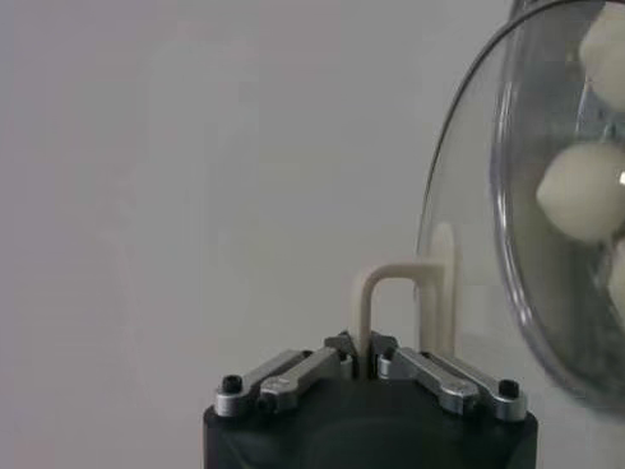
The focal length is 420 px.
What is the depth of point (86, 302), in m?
0.55
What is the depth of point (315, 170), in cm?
56.8
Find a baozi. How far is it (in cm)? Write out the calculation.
Position in the image: (586, 191)
Edges: (556, 156), (621, 221)
Apparent size = √((621 − 556)² + (221 − 156)²) = 92 px
Actual size ≈ 6.4 cm
Depth = focal length × actual size ÷ apparent size = 420 × 6.4 ÷ 92 = 29.2 cm
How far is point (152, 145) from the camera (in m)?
0.57
